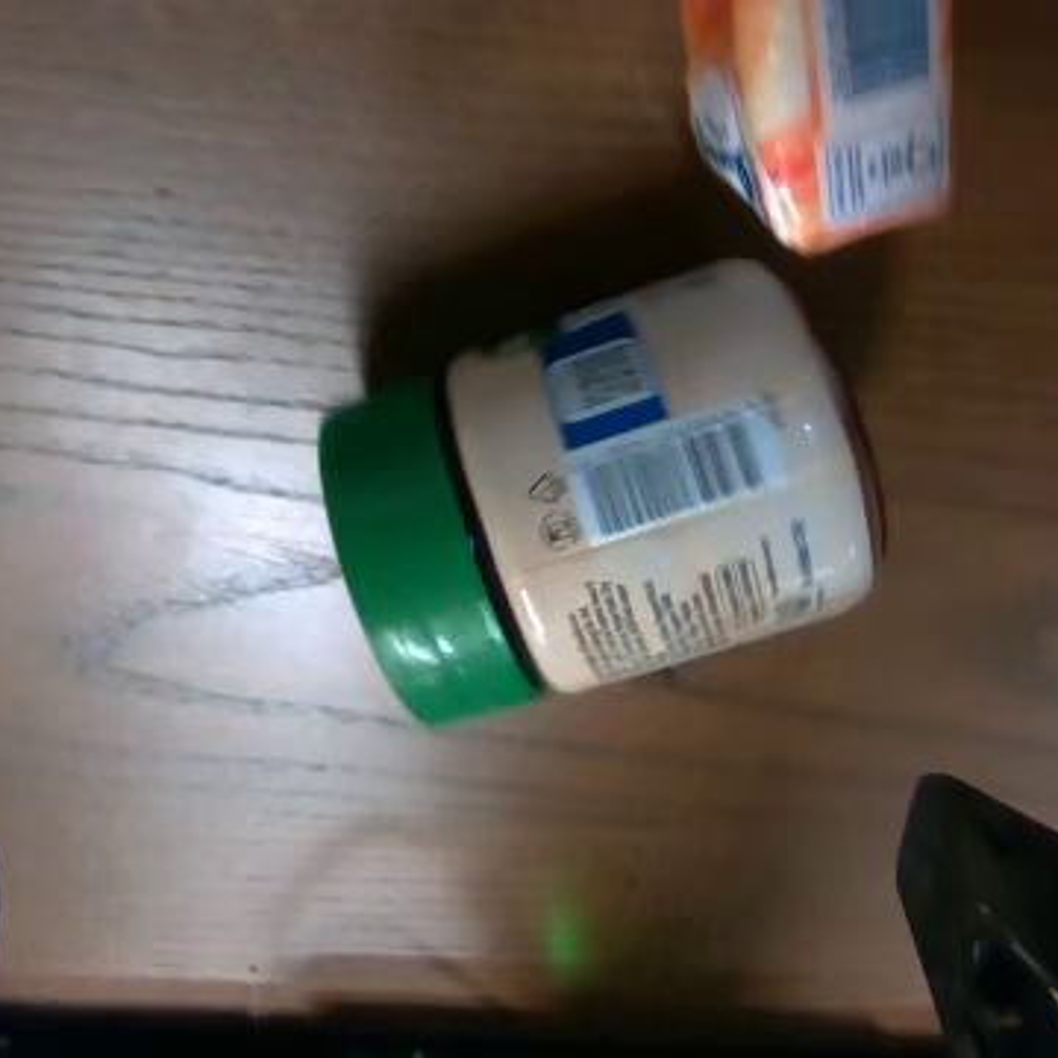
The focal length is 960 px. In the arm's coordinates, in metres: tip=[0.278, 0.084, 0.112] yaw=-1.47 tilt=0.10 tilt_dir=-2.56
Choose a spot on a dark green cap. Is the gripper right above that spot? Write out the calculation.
Dark green cap: pixel (392, 501)
Going straight down, the gripper lands at: (409, 554)
Offset right in the picture: about -0.002 m
Offset up in the picture: about 0.007 m
Picture right, in the arm's axes = (cos(yaw), sin(yaw)) = (cos(-1.47), sin(-1.47)) = (0.101, -0.995)
Picture up, in the arm's axes = (-sin(yaw), cos(yaw)) = (0.995, 0.101)
Move = offset right * picture right + offset up * picture up = -0.002 * (0.101, -0.995) + 0.007 * (0.995, 0.101) = (0.007, 0.003) m
Goal = tip + move = (0.278, 0.084) + (0.007, 0.003) = (0.285, 0.087) m
Length of the move = sqrt(0.007^2 + 0.003^2) = 0.008 m
Lined up (within 0.02 m)? 0.008 < 0.02, so yes
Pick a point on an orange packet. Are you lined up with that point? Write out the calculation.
Orange packet: pixel (818, 72)
Going straight down, the gripper lands at: (409, 554)
Offset right in the picture: about 0.055 m
Offset up in the picture: about 0.068 m
Picture right, in the arm's axes = (cos(yaw), sin(yaw)) = (cos(-1.47), sin(-1.47)) = (0.101, -0.995)
Picture up, in the arm's axes = (-sin(yaw), cos(yaw)) = (0.995, 0.101)
Move = offset right * picture right + offset up * picture up = 0.055 * (0.101, -0.995) + 0.068 * (0.995, 0.101) = (0.073, -0.048) m
Goal = tip + move = (0.278, 0.084) + (0.073, -0.048) = (0.351, 0.036) m
Length of the move = sqrt(0.073^2 + (-0.048)^2) = 0.087 m
Lined up (within 0.02 m)? 0.087 >= 0.02, so no
